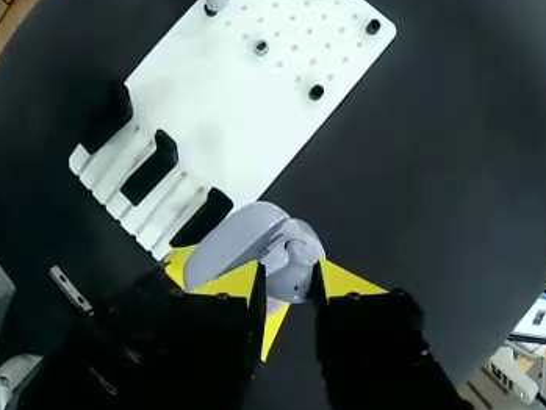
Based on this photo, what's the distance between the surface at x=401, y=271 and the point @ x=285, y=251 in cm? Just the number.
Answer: 19.9
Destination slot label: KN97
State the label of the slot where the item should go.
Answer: The item should go in the slot labelled KN97.
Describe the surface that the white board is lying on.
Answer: A dark, smooth tabletop
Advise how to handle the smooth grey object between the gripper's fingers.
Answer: Hold it gently but steadily, since its smooth, rounded surface could slip.
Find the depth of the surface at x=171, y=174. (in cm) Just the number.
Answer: 27.2
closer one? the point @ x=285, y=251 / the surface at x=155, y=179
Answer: point @ x=285, y=251
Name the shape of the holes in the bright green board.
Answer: The board is white, not green
